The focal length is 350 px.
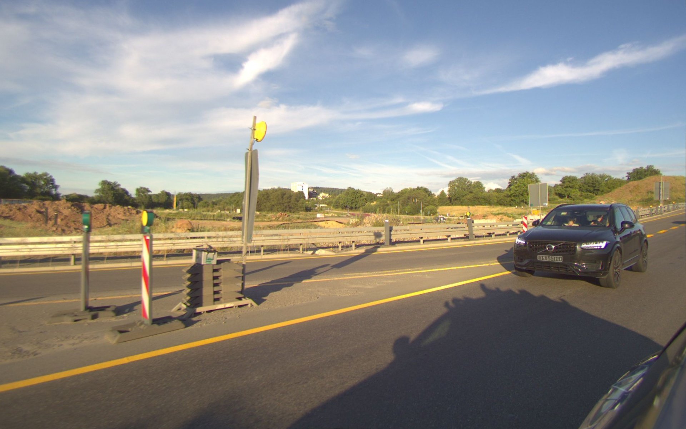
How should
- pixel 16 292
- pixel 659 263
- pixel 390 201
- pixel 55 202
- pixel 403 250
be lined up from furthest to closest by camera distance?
pixel 55 202 > pixel 390 201 > pixel 403 250 > pixel 659 263 > pixel 16 292

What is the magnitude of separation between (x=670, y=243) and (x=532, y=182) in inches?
393

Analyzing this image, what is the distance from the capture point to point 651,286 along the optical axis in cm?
721

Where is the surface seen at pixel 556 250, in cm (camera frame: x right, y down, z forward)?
(462, 81, 750)

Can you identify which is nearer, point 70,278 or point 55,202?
point 70,278

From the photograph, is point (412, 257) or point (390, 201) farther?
point (390, 201)

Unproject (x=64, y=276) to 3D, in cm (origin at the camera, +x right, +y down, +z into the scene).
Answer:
(-701, 163, 907)

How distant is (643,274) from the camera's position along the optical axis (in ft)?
27.9

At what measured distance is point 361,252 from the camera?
1377 centimetres

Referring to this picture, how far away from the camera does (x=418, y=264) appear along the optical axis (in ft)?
33.8

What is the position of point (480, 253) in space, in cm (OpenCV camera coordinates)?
(522, 153, 1305)

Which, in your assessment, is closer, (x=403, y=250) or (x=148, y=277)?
(x=148, y=277)

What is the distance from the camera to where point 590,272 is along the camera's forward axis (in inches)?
276

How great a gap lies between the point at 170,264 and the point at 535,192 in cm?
2420

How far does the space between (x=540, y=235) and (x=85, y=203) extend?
74.5 m

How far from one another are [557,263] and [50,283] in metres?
11.2

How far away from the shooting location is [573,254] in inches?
283

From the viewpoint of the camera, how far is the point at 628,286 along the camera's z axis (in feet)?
23.9

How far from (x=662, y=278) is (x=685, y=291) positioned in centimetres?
161

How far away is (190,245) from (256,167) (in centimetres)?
736

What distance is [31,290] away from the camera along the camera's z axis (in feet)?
23.7

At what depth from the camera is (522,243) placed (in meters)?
8.11

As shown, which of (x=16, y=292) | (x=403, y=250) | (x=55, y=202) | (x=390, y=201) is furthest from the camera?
(x=55, y=202)
